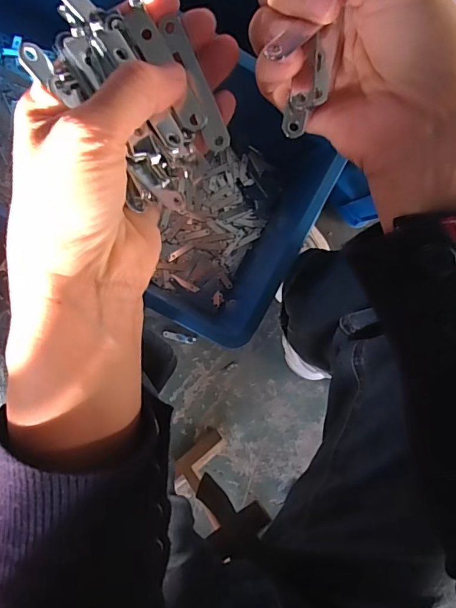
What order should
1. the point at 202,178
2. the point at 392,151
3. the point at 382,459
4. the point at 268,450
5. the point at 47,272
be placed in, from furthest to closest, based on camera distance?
the point at 268,450 → the point at 202,178 → the point at 382,459 → the point at 392,151 → the point at 47,272

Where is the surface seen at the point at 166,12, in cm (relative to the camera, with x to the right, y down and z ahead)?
(-2.4, -11.5, 17.7)

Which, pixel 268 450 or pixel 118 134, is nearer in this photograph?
pixel 118 134

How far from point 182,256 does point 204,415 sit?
0.263m

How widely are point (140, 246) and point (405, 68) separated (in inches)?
4.62

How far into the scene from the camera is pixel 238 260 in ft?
2.312

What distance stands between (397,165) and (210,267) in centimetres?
53.7

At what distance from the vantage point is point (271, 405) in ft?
2.446

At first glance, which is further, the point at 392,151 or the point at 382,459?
the point at 382,459

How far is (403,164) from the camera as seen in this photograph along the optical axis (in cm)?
17.0

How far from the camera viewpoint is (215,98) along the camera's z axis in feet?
0.599

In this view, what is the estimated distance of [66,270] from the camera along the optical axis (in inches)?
5.93

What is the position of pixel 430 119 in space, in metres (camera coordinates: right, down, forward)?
(0.073, -0.067, 0.161)

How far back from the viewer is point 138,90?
0.156 m

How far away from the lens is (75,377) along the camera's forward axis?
167 mm

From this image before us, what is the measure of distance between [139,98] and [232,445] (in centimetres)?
66.1

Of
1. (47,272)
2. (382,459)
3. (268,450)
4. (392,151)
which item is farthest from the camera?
(268,450)

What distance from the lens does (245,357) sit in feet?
2.405

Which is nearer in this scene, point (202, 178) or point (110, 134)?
point (110, 134)

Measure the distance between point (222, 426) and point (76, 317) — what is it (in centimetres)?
61.5

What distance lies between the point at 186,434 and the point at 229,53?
0.637 m

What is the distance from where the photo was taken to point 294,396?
0.747m

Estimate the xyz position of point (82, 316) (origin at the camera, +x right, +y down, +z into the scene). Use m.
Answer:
(-0.052, 0.004, 0.158)
